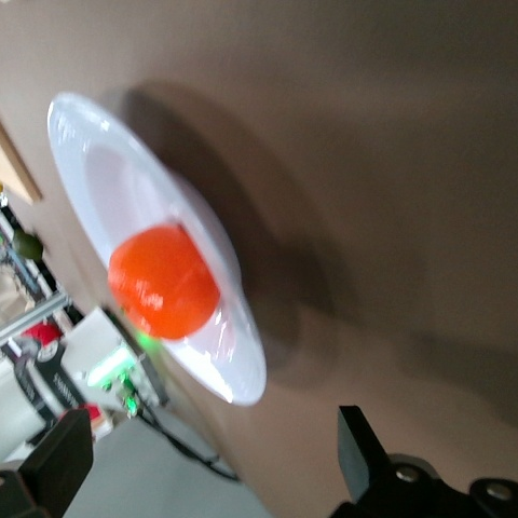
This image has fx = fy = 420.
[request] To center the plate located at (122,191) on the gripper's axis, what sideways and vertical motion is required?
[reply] 7.3 centimetres left, 9.3 centimetres up
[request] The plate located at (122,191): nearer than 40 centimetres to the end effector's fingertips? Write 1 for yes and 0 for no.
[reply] 1
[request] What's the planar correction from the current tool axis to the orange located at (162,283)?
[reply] 3.5 centimetres left, 3.8 centimetres up
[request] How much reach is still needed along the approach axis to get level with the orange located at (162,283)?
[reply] 8.1 centimetres
